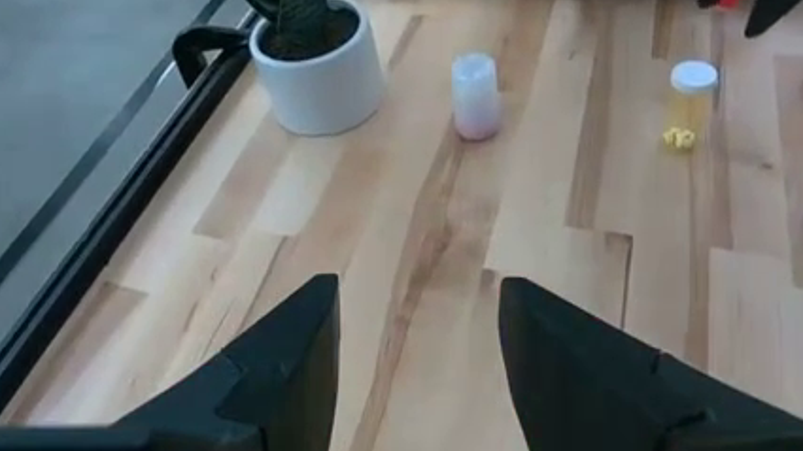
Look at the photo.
Exercise: find the lateral displacement from the fingertips to the plant pot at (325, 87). -> 4.3 cm left
With 50 cm more along my pointing direction, would I still be short of the plant pot? (Y/N) -> N
